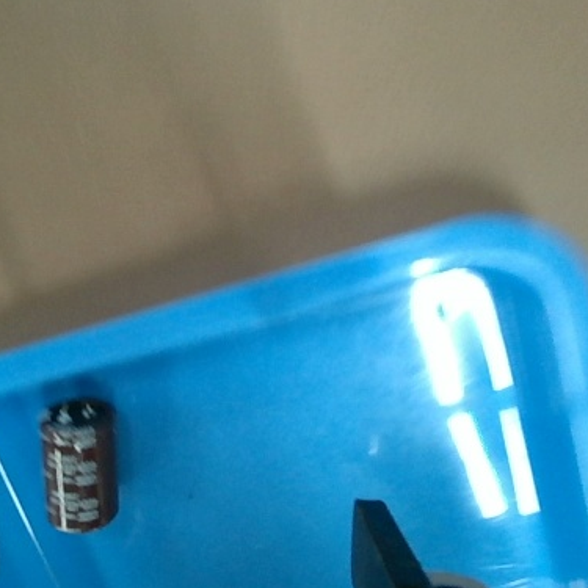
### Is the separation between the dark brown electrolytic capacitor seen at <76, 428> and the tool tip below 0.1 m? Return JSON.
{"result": true}

